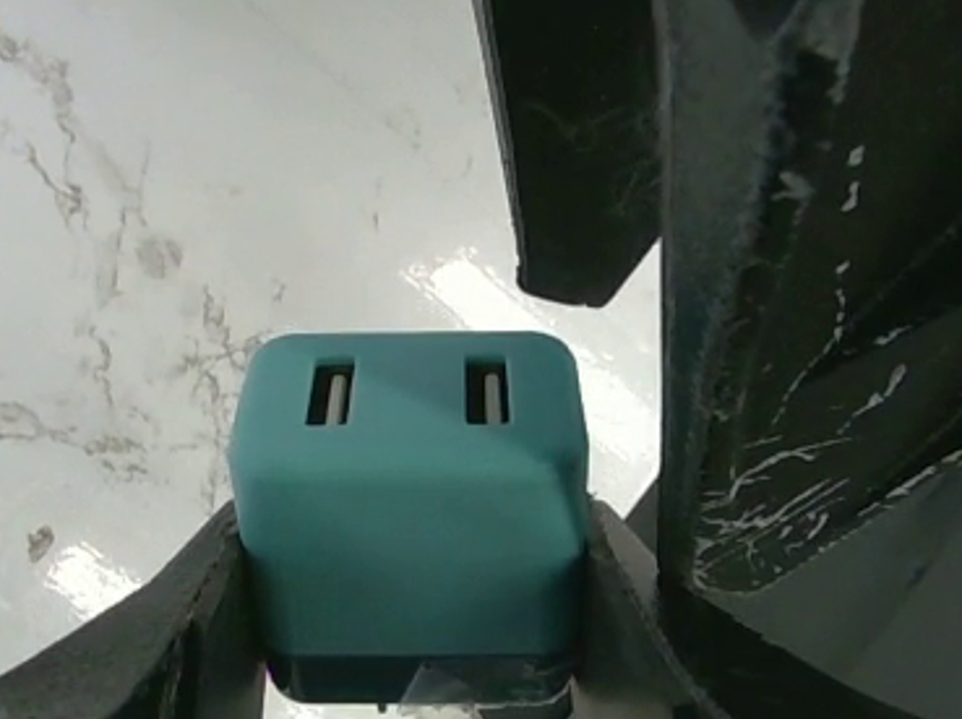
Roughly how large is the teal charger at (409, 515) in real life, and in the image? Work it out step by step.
Actual span ≈ 4.8 cm
Edge pixels: (409, 334), (409, 702)
Span in the image = 702 − 334 = 368 px
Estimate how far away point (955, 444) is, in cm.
9.6
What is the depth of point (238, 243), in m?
0.32
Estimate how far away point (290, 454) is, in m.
0.11
